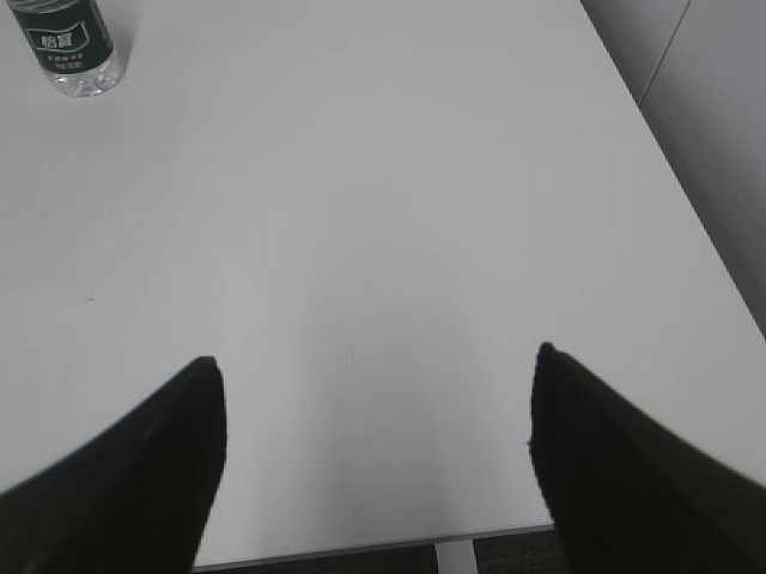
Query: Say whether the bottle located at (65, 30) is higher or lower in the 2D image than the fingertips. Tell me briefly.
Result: The bottle located at (65, 30) is higher in the 2D image.
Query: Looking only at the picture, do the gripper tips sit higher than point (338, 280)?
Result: No.
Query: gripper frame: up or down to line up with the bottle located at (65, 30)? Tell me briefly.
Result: It's up in the gripper's frame.
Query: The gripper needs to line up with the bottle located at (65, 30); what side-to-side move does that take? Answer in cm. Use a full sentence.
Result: Taken left-right from the claw, the bottle located at (65, 30) is located 22.9 cm left.
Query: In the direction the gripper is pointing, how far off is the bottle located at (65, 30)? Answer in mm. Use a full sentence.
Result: Along where the gripper points, the separation between its tips and the bottle located at (65, 30) is 384 mm.
